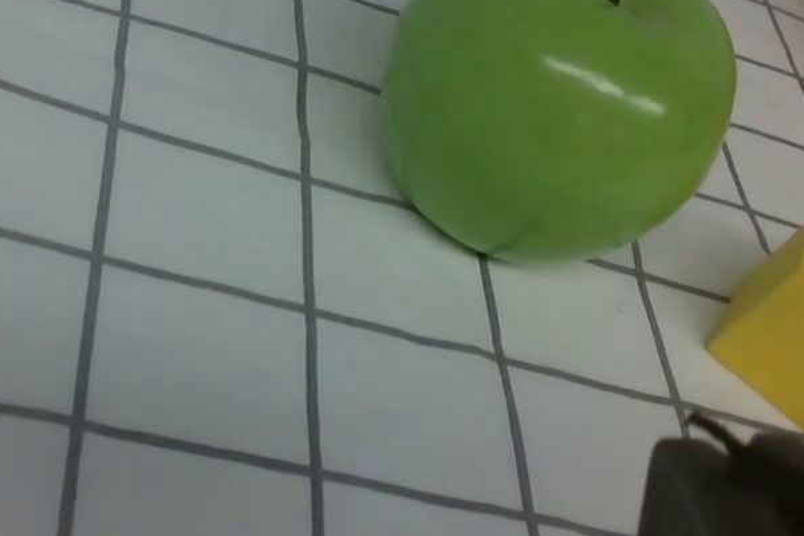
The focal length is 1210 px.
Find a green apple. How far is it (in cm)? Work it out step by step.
Pixel: (562, 74)
Edge pixels: (405, 8), (698, 183)
Apparent span = sqrt((698 - 405)^2 + (183 - 8)^2) = 341 px
True span ≈ 7.5 cm
Depth = focal length * true span / apparent span = 1210 * 7.5 / 341 = 26.6 cm
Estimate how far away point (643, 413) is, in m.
0.279
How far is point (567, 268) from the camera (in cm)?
30.3
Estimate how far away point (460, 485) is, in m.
0.244
